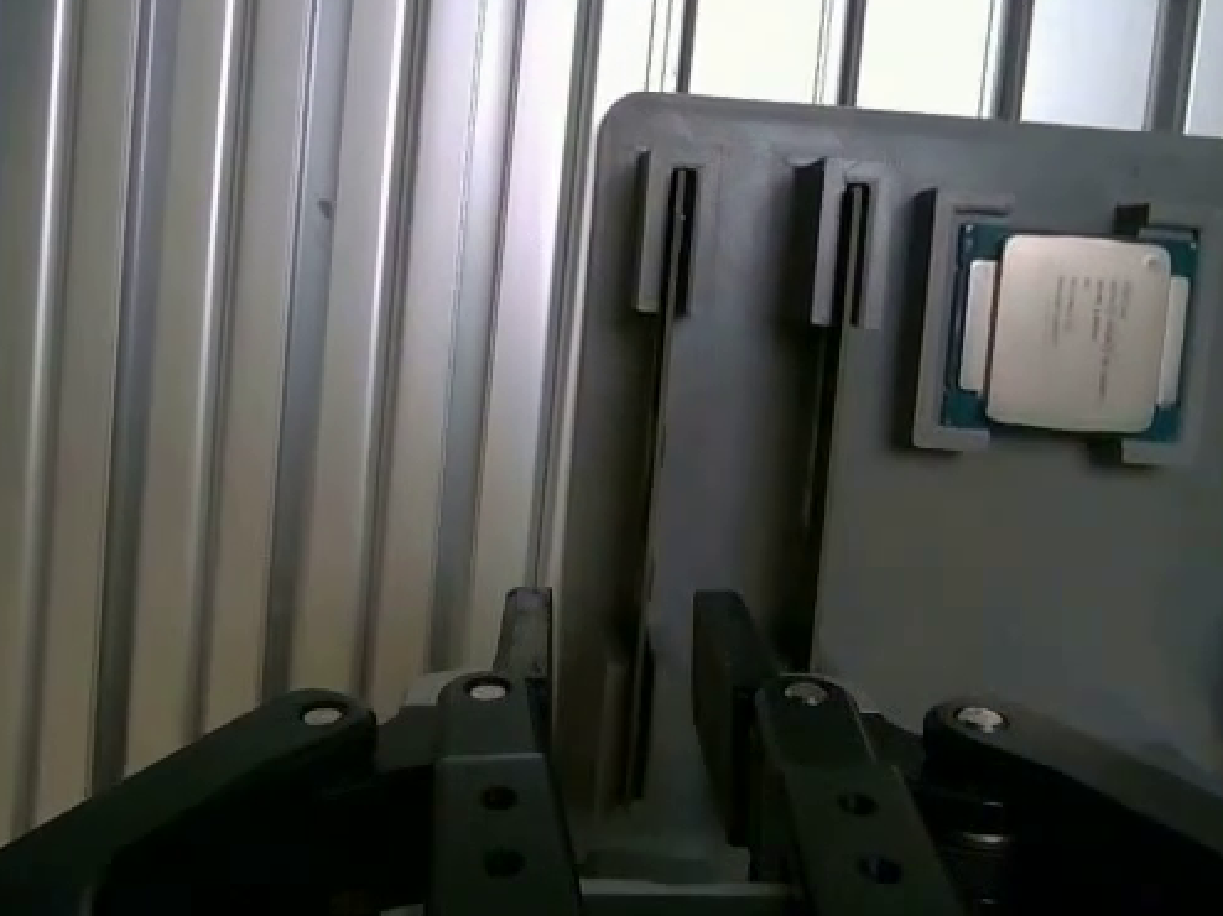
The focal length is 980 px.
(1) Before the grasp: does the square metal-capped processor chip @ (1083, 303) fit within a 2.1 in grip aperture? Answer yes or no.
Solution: yes
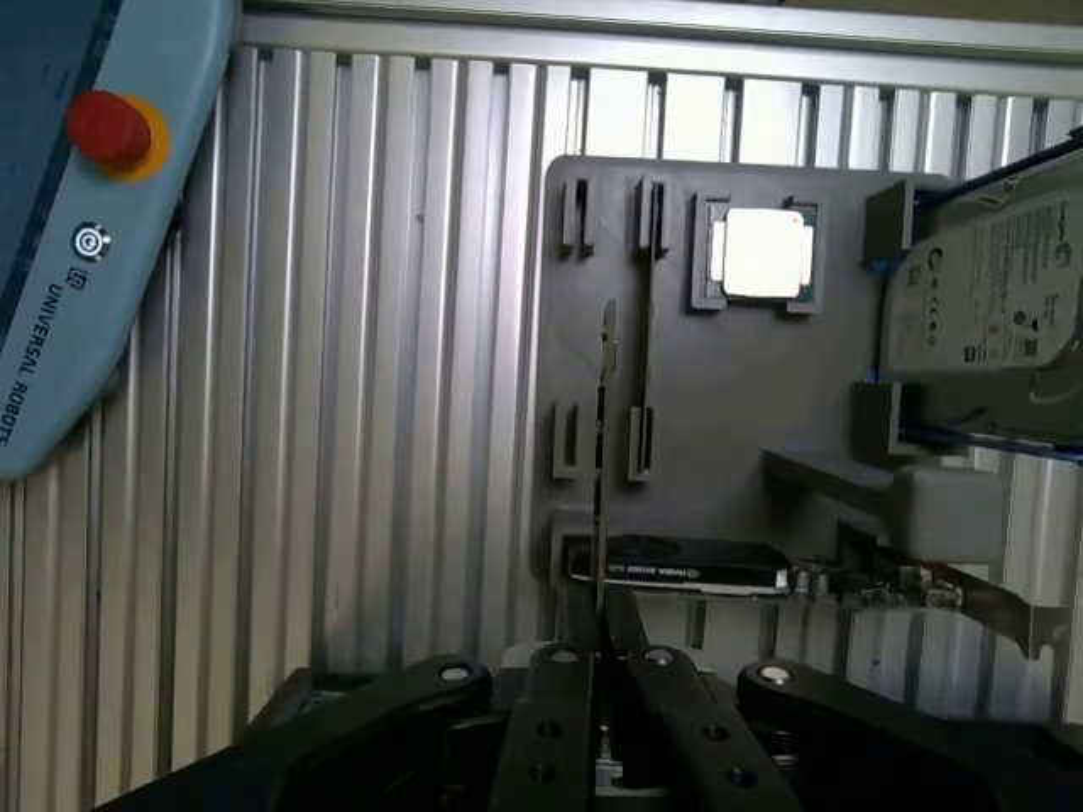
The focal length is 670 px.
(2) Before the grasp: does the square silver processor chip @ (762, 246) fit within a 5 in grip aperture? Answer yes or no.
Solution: yes
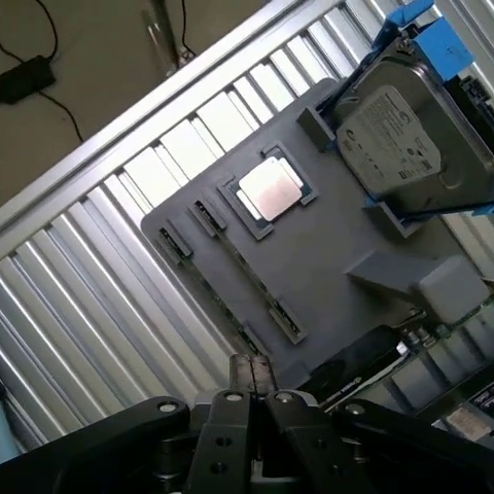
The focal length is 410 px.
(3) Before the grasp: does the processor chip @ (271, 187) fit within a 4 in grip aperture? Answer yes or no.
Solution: yes
